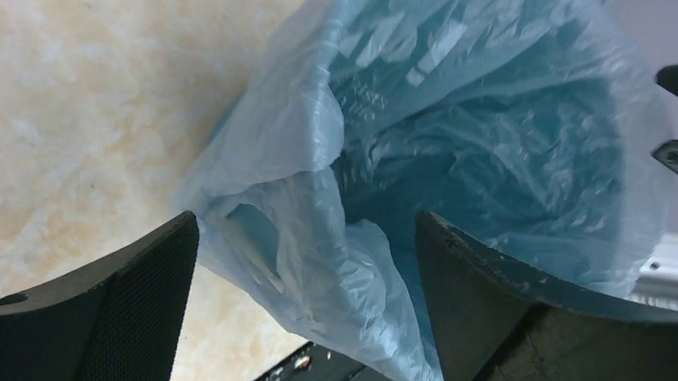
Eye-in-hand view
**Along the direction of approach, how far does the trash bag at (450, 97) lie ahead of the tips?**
About 15.9 cm along the axis.

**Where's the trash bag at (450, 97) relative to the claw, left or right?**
My answer: right.

